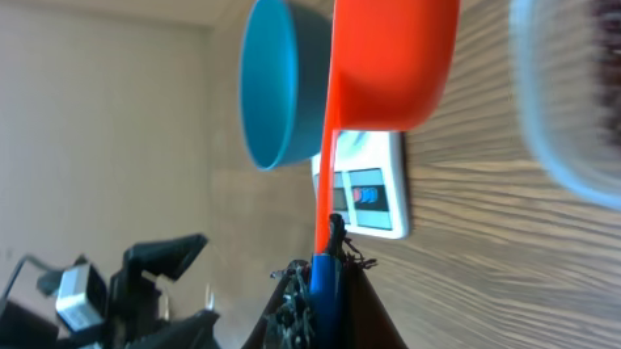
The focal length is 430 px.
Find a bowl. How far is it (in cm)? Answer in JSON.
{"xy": [269, 79], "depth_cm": 47.8}
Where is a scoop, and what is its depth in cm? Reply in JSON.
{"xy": [393, 13], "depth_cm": 9.4}
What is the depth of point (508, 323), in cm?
27.5
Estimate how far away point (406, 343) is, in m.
0.369
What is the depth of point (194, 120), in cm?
111.1
